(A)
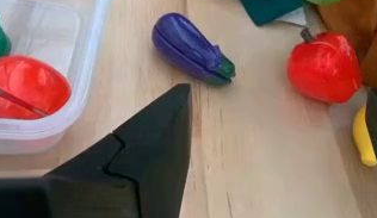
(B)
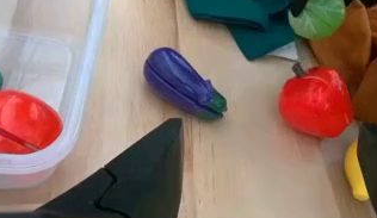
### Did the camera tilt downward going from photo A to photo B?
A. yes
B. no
B.

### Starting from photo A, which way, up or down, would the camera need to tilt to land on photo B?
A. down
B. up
B.

